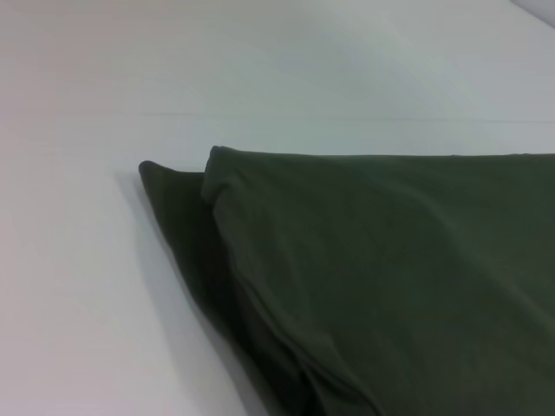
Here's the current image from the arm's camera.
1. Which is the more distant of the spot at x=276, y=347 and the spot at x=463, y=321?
My answer is the spot at x=463, y=321.
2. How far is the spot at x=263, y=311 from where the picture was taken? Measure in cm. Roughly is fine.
The camera is 25 centimetres from the spot at x=263, y=311.
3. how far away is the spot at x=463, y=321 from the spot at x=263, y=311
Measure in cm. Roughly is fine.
~11 centimetres
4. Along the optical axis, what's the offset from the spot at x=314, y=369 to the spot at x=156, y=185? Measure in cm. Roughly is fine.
Roughly 8 centimetres farther from the camera.
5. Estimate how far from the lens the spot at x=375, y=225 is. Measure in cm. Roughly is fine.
About 34 centimetres.
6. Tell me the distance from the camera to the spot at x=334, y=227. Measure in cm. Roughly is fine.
Somewhere near 33 centimetres.
